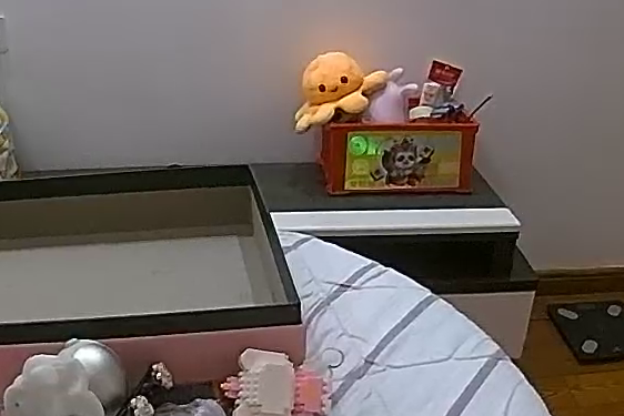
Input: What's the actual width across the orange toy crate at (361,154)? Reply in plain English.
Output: The orange toy crate at (361,154) has a width of 0.15m.
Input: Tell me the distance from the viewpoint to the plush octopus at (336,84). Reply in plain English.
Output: From the look of it, the plush octopus at (336,84) is 1.39m from the camera.
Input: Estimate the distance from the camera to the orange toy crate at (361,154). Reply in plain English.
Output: From the lens, the orange toy crate at (361,154) is about 1.41m away.
